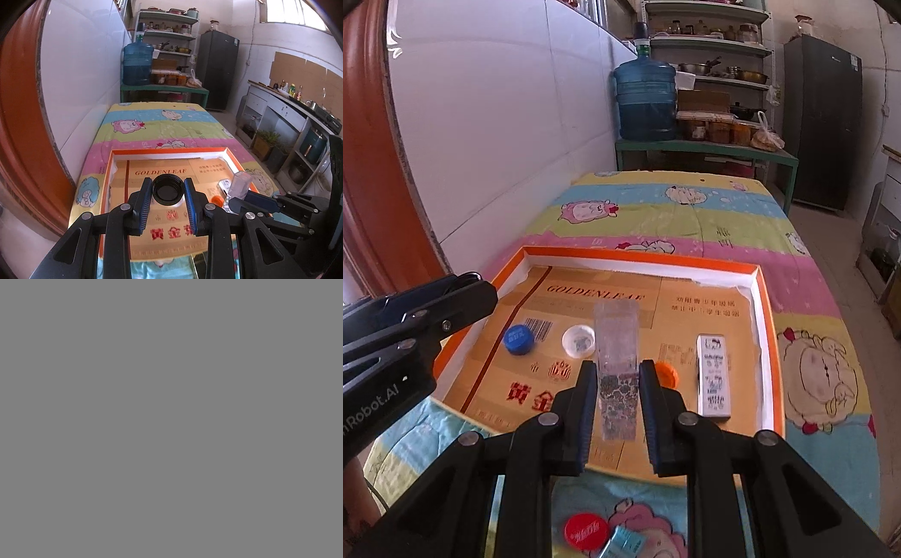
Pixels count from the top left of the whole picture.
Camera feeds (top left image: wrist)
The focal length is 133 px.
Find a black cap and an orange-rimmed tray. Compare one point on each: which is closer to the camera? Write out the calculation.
Black cap: at (167, 189), depth ≈ 12.0 cm
Orange-rimmed tray: at (171, 151), depth ≈ 31.5 cm
Depths: 12.0 < 31.5
Closer: black cap
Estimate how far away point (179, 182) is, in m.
0.120
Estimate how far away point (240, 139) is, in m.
1.546
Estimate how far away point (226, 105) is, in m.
2.342
